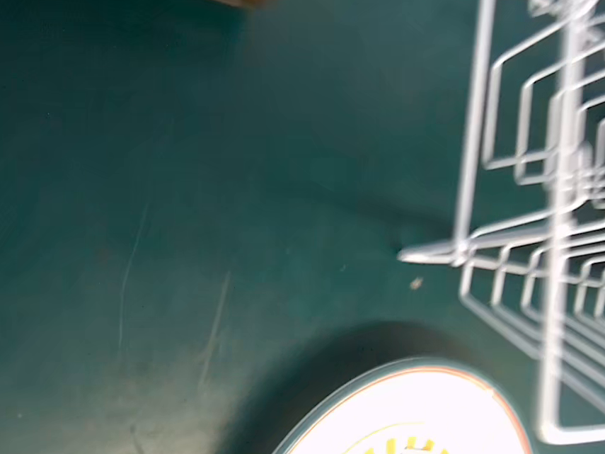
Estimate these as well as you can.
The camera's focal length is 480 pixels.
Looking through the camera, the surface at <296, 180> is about 21.4 centimeters away.
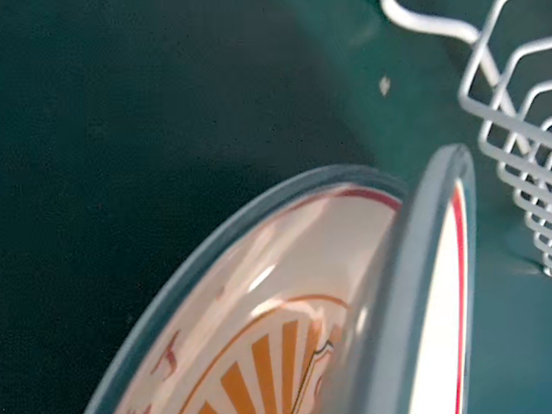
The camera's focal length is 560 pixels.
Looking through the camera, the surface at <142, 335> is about 10.3 centimeters away.
